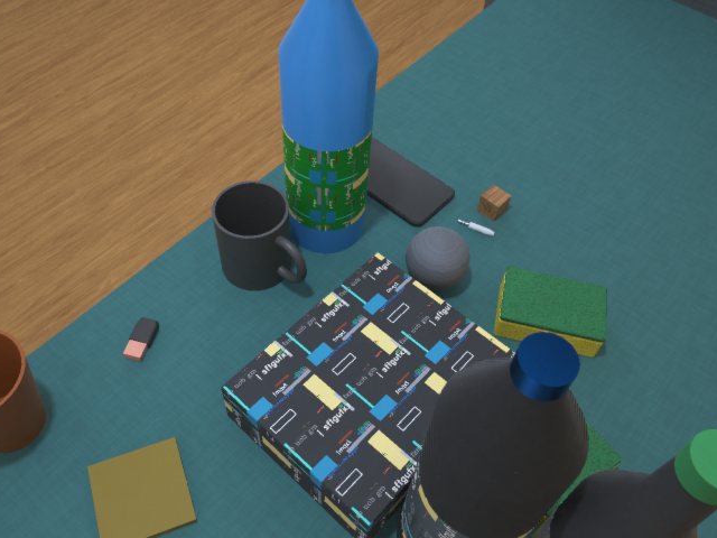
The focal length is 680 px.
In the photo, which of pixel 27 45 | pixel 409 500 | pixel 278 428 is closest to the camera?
pixel 409 500

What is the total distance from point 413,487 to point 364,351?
16.3 centimetres

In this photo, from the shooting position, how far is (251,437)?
621 millimetres

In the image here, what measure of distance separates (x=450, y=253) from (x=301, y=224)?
0.532ft

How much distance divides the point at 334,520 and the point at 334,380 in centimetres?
11.9

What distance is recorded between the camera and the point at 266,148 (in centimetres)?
175.1

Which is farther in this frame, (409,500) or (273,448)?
(273,448)

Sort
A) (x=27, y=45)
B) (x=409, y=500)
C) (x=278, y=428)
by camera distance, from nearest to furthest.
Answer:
1. (x=409, y=500)
2. (x=278, y=428)
3. (x=27, y=45)

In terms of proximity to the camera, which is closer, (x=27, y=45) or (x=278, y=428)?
(x=278, y=428)

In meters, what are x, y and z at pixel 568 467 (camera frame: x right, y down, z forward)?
(0.112, 0.107, 0.369)

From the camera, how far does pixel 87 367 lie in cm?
65.9

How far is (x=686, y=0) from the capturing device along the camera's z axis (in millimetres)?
1077

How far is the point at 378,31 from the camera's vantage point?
2073 mm

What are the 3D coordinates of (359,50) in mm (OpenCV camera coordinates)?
(0, -182, 570)

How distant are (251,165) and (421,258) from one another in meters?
1.10

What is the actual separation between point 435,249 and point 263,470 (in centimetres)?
26.9

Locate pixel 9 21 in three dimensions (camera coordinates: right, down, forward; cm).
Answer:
(-105.4, -74.7, 202.4)

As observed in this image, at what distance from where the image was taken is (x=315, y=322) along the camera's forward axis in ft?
2.07

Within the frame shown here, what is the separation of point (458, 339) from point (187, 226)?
108.6 cm

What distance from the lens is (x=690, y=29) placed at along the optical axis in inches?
41.16

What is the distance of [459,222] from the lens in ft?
2.59

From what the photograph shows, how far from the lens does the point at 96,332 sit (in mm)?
683

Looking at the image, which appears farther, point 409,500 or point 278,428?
point 278,428
